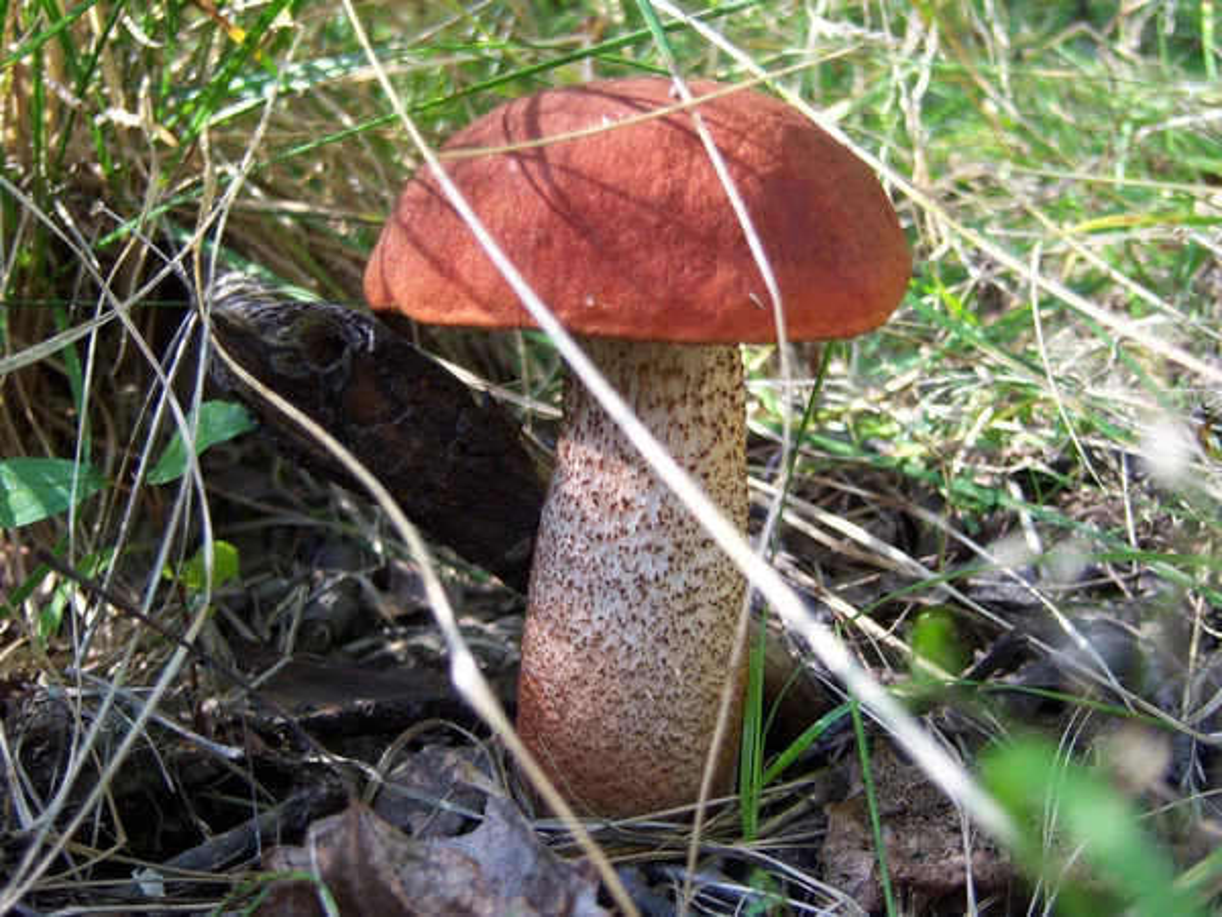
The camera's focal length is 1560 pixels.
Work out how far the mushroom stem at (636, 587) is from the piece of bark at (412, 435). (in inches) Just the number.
2.4

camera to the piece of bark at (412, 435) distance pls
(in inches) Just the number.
12.9

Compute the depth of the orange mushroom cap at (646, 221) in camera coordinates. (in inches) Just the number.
10.1

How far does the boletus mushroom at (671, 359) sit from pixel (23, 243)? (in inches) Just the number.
6.6

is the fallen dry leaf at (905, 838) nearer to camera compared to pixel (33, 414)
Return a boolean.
true

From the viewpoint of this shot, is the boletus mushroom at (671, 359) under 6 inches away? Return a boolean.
false

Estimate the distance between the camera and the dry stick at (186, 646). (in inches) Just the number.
10.7

